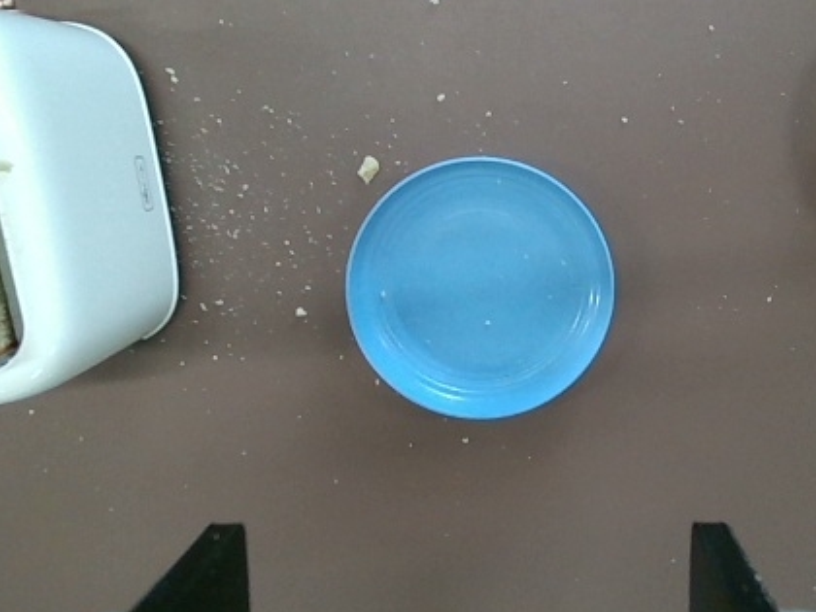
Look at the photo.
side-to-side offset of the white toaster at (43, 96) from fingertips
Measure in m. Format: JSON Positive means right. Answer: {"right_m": -0.255}
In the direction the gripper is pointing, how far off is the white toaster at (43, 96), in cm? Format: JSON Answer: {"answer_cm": 26.3}
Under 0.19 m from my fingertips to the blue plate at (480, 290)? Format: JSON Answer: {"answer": false}
